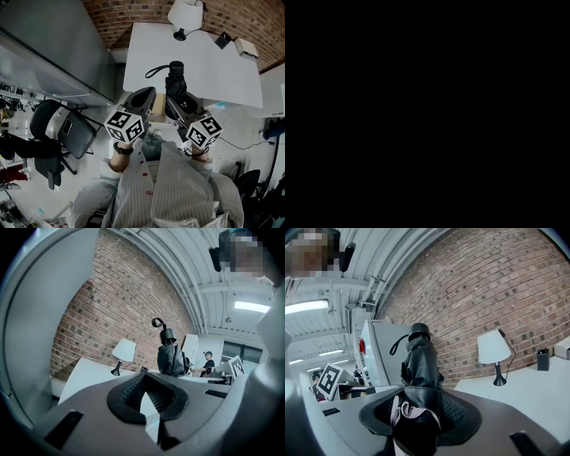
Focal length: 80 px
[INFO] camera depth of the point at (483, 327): 581 mm.
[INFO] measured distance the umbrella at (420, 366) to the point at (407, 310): 1165 mm.
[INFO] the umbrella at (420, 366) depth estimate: 100 mm.
